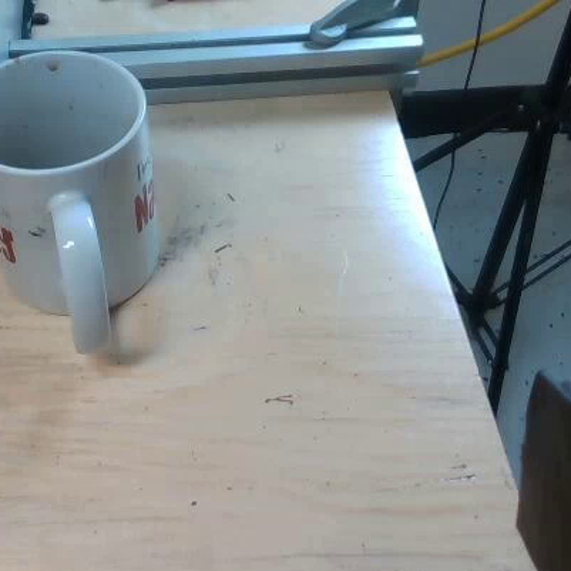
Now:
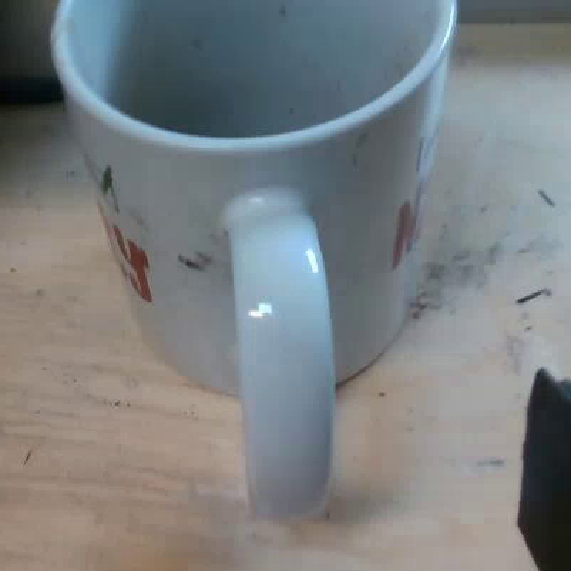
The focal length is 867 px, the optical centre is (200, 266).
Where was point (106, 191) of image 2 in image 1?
out of view
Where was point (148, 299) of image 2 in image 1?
[13, 261]
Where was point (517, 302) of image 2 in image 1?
[214, 252]
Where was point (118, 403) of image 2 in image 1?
[1, 327]
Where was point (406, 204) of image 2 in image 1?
[138, 197]
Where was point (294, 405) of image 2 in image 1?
[87, 284]
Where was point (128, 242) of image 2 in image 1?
[2, 229]
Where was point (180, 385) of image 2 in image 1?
[35, 313]
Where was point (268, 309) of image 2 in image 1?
[72, 243]
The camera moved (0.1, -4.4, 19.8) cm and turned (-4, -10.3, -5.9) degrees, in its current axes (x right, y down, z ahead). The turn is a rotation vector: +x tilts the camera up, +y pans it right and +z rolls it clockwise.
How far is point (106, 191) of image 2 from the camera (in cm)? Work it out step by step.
Same point in image 1: out of view, so can't triangulate
Estimated depth ~ 19.2 cm
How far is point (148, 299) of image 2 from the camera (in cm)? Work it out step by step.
Same point in image 1: (13, 261)
Lens distortion: small
Without the rotation = (13, 261) rotated by (4, 10.3, 5.9) degrees = (176, 190)
Shift in y = 190 - 299 = -109 px
Pixels from centre = 190 - 266 = -76 px
Depth = (focal length * move down - pixels from centre * move ahead) / shift = (867 * (-4.4) - (-76) * 19.8) / (-109) = (-3814.8 - (-1504.8)) / (-109) = -2310 / (-109) = 21.2 cm
